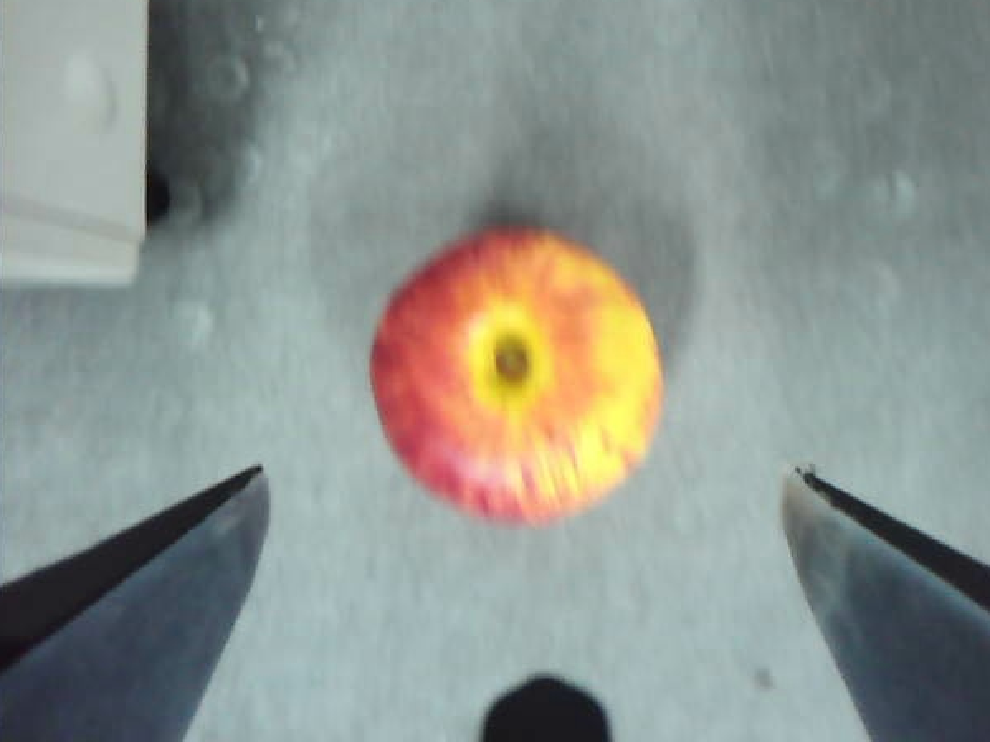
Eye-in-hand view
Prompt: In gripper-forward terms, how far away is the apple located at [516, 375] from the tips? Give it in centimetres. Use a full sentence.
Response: Depth-wise, along the approach, the apple located at [516, 375] lies in front of the fingers by 4.8cm.

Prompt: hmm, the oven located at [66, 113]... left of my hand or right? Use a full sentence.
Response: Relative to my fingers, the oven located at [66, 113] is on my left.

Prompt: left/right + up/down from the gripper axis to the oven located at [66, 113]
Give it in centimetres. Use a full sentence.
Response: Aligning the claw with the oven located at [66, 113] in the gripper's own frame takes 11.1cm to the left and 5.9cm up.

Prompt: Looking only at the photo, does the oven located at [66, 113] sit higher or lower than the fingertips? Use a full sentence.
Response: In the photo, the oven located at [66, 113] appears higher than the fingertips.

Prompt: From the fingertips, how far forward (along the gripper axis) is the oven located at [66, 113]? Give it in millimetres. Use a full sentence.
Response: The forward distance from the fingertips along the approach axis to the oven located at [66, 113] is 70mm.

